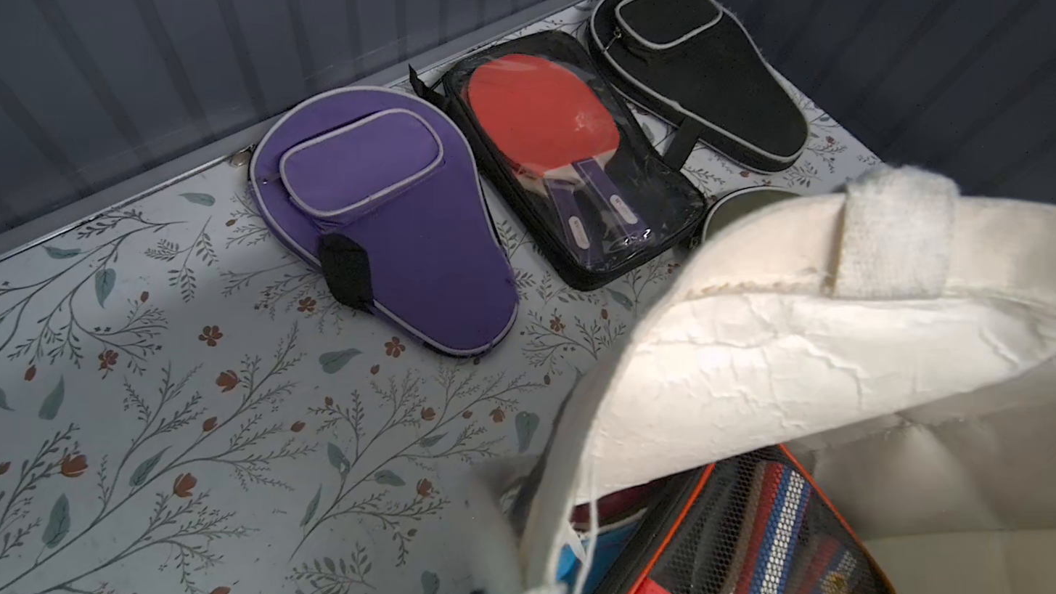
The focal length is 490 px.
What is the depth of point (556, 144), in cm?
47.7
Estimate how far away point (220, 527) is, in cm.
33.4
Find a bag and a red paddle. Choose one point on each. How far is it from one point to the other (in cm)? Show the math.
Bag: at (364, 176), depth ≈ 43.6 cm
Red paddle: at (543, 116), depth ≈ 48.9 cm
Offset across the image ≈ 17.9 cm
Depth offset = 48.9 - 43.6 = 5.3 cm
Total distance = √(offset across the image² + depth offset²) = √(17.9² + 5.3²) = 18.7 cm
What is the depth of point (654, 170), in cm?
48.6
